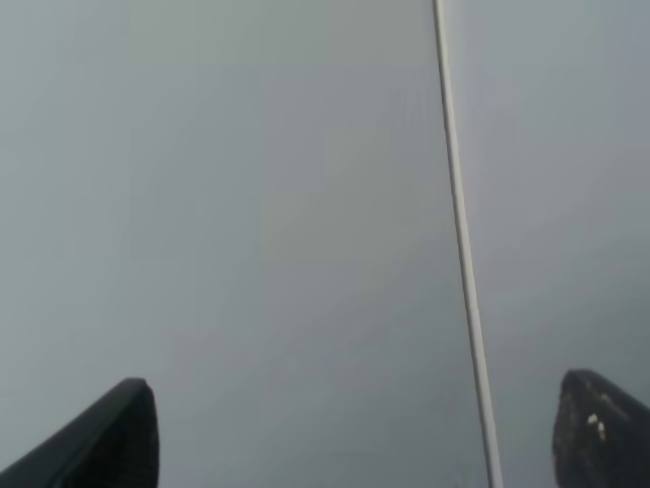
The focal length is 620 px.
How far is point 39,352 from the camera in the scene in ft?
1.179

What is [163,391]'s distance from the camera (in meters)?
0.388

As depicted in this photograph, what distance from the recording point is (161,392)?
0.388 m

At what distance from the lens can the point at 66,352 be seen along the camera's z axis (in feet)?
1.197
